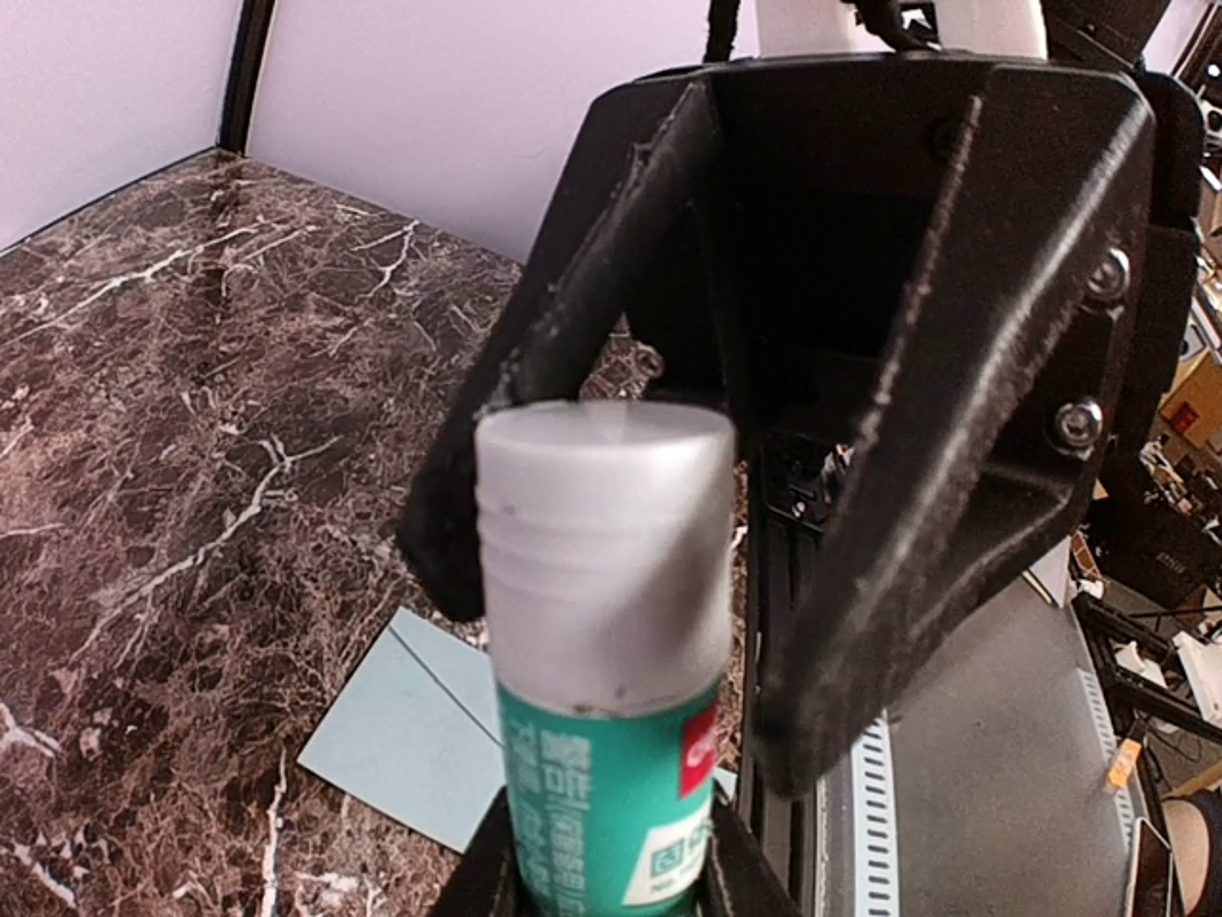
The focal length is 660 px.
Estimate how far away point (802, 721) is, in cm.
3.9
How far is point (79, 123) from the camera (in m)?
0.44
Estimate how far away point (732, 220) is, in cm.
9.9
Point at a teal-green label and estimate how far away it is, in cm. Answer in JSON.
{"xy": [608, 793], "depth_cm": 5.7}
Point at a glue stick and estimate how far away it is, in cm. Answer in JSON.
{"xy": [604, 497], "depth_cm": 4.9}
